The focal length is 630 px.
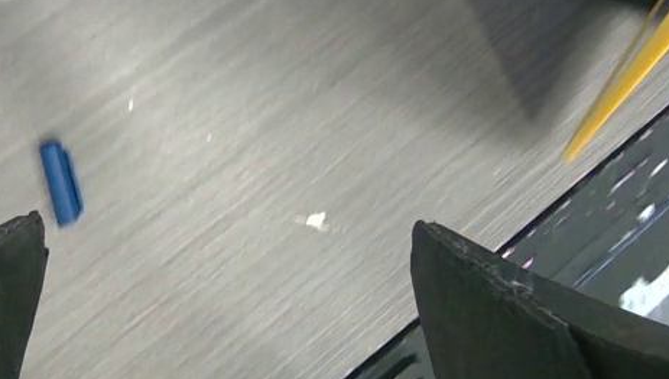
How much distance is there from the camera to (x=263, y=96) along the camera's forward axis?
0.341m

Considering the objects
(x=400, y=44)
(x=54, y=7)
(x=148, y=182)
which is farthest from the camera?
(x=400, y=44)

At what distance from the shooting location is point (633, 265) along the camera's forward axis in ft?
1.627

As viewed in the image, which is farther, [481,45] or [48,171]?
[481,45]

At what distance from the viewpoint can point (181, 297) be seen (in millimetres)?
343

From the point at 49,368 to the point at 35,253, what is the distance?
0.712 ft

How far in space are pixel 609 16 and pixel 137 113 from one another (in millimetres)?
319

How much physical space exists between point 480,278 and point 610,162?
39.6cm

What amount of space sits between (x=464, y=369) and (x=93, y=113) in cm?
24.1

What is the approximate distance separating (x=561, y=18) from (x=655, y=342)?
1.244ft

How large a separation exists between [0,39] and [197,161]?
0.380 feet

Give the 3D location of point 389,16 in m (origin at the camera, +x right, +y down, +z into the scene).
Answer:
(0.031, -0.100, 0.366)

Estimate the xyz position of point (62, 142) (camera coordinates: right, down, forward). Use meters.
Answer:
(-0.136, -0.023, 0.296)

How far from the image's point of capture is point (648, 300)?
510 mm

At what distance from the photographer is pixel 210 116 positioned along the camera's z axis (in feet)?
1.080

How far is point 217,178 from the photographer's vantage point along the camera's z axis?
1.110ft

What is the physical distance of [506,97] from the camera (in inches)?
16.41

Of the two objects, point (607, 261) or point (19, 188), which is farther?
point (607, 261)

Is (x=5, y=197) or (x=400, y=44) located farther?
(x=400, y=44)

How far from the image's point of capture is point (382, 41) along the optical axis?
367 mm

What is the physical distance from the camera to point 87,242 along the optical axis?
1.025ft

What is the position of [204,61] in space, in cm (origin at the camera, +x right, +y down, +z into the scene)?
(-6.9, -6.8, 32.1)

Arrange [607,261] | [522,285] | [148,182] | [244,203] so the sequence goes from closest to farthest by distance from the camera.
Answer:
[522,285]
[148,182]
[244,203]
[607,261]
